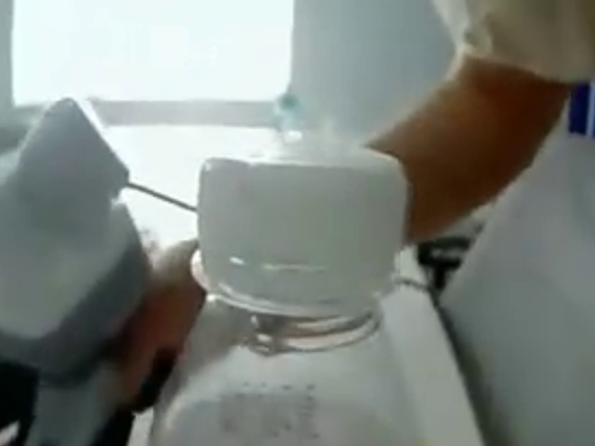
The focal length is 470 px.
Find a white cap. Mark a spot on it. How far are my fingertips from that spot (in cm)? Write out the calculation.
Where the fingertips would meet: at (266, 443), depth ≈ 12.4 cm
White cap: at (298, 228), depth ≈ 6.9 cm
Ahead = object depth − fingertip depth = 6.9 − 12.4 = -5.5 cm
Right of the fingertips ≈ 0.6 cm
Down from the fingertips ≈ -5.6 cm
Straight-line distance = √(ahead² + right² + down²) = √((-5.5)² + 0.6² + (-5.6)²) = 7.9 cm
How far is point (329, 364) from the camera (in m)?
0.075
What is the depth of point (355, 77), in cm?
224.3
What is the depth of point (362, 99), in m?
2.277
